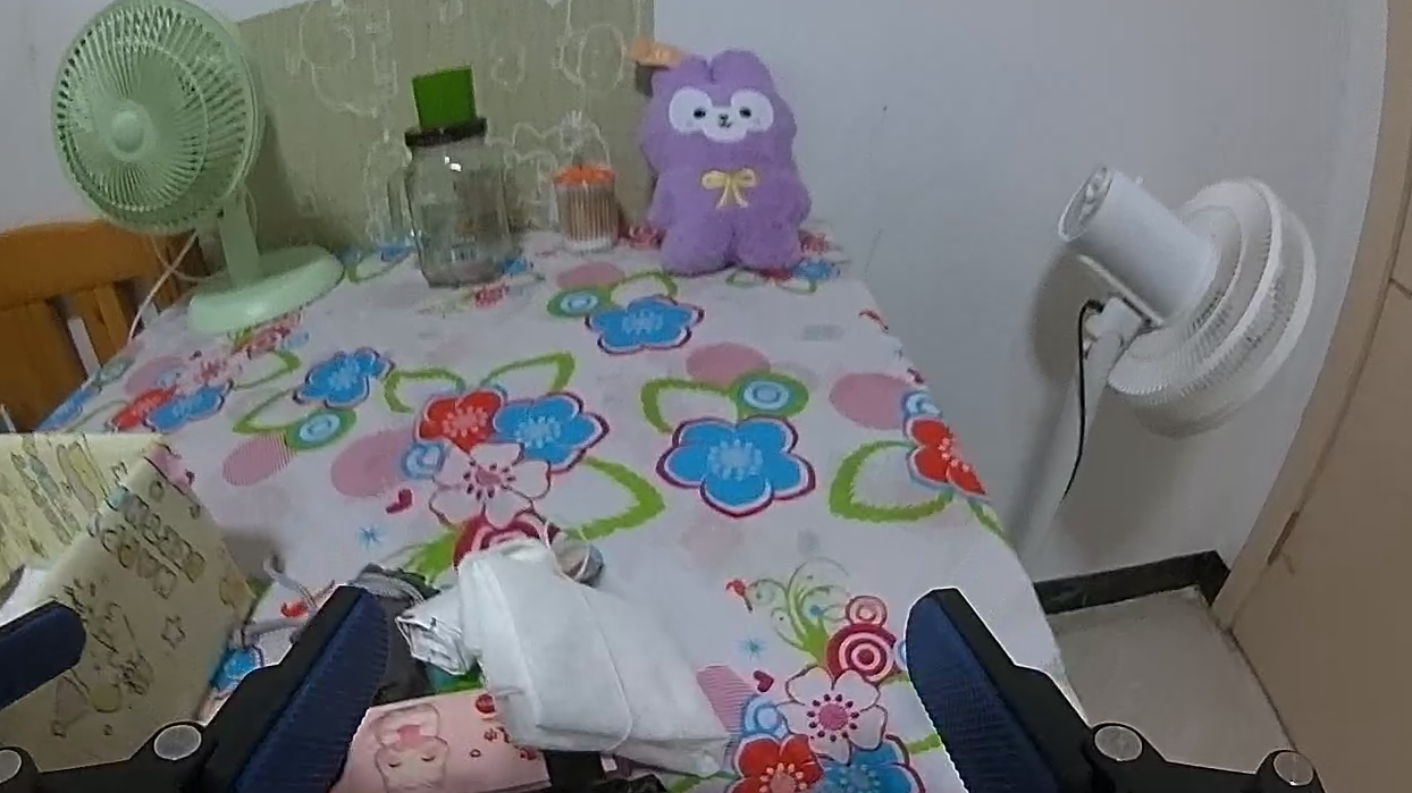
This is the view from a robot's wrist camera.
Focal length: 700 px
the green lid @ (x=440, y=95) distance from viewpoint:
51.9 cm.
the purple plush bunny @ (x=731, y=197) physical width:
11.9 cm.
